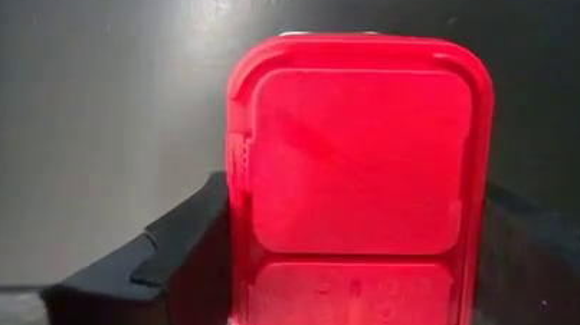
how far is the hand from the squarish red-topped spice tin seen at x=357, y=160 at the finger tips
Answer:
1 inch
